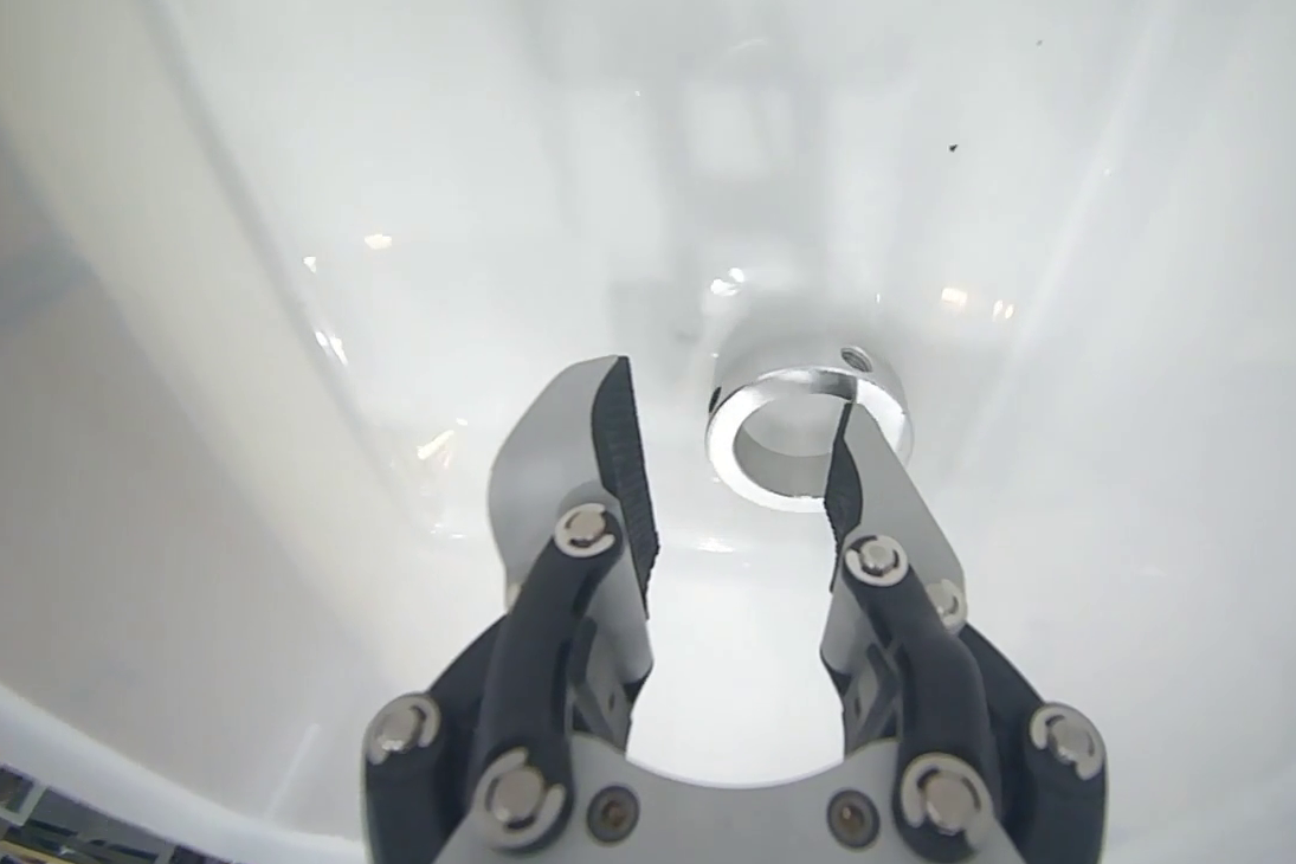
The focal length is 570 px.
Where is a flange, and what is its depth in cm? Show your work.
Pixel: (827, 372)
Edge pixels: (706, 442), (905, 404)
Span in the image = sqrt((905 - 706)^2 + (442 - 404)^2) = 203 px
Real span: about 4.7 cm
Distance = focal length * real span / span in the image = 570 * 4.7 / 203 = 13.2 cm
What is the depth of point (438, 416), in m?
0.16
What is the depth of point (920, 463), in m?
0.16
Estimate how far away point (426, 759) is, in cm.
6.6
